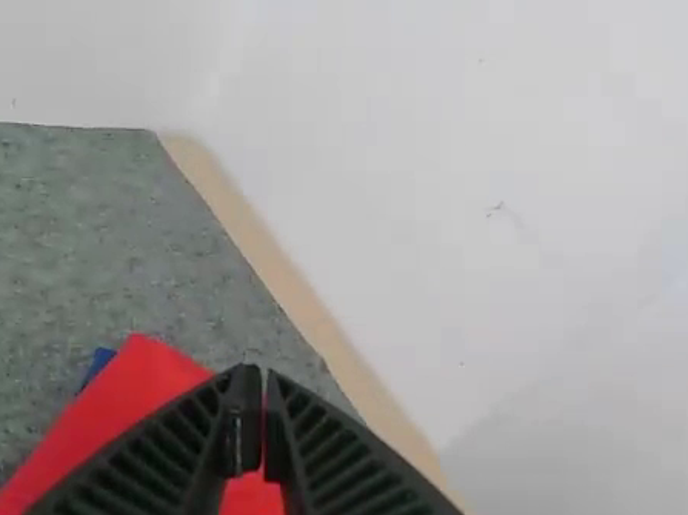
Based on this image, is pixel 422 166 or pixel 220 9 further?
pixel 220 9

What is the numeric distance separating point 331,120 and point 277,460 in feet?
1.743

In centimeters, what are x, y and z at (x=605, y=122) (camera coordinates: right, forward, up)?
(17.3, 47.3, 9.0)

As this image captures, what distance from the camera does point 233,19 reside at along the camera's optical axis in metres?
0.666

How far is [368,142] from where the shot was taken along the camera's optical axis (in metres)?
0.599

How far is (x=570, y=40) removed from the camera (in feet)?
1.580

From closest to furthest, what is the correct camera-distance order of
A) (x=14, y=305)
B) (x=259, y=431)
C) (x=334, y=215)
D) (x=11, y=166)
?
(x=259, y=431)
(x=14, y=305)
(x=11, y=166)
(x=334, y=215)

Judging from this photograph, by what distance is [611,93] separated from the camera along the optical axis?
0.469 m

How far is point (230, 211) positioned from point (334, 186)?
114 millimetres

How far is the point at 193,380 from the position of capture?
1.447 ft

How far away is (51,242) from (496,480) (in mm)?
396

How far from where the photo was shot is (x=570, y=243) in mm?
500

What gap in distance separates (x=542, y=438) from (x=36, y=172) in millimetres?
456

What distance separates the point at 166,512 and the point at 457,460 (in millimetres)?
522

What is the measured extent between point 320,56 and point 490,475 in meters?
0.386

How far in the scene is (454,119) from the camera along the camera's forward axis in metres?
0.545

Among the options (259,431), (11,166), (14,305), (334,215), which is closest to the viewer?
(259,431)

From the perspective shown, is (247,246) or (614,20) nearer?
(614,20)

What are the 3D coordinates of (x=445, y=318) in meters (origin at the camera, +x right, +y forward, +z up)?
(0.083, 0.573, -0.051)

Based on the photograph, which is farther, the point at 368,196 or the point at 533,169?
the point at 368,196

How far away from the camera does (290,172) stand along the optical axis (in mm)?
664

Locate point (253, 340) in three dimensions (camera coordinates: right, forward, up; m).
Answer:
(-0.073, 0.554, -0.067)

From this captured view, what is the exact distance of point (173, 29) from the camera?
2.073 feet
